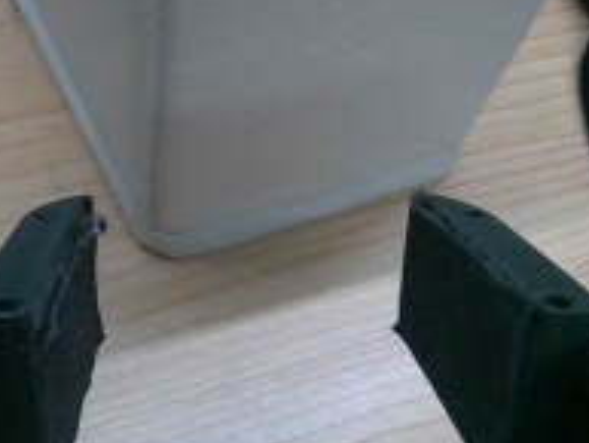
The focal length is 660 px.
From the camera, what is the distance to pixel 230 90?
0.14 meters

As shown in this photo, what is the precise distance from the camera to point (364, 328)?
17.8cm

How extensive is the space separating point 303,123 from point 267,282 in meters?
0.05

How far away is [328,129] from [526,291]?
0.09 m

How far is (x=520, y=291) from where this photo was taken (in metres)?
0.08

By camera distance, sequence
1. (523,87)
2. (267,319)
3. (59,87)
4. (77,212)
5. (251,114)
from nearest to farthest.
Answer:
(77,212), (251,114), (267,319), (59,87), (523,87)

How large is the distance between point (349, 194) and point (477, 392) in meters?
0.11

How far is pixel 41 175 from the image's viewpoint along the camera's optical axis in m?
0.18

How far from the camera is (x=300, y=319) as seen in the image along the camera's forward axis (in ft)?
0.57

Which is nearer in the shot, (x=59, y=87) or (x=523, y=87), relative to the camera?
(x=59, y=87)

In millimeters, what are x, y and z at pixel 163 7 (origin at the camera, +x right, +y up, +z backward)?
(-24, 38, -116)

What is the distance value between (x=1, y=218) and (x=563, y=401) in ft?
0.47

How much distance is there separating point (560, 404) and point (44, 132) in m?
0.16

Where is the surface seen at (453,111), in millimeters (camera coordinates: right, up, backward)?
(41, 29, -186)

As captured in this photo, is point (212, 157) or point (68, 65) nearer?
point (212, 157)

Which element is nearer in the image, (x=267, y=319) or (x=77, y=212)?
(x=77, y=212)

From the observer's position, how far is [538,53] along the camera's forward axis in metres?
0.27

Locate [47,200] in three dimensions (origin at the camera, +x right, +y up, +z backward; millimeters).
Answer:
(-70, 6, -179)

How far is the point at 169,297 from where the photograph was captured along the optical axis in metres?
0.17

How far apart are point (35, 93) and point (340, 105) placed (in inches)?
4.07

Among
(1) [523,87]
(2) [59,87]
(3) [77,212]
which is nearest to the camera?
(3) [77,212]

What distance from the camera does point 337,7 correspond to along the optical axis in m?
0.13

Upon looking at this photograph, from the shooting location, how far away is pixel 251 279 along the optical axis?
0.18 meters
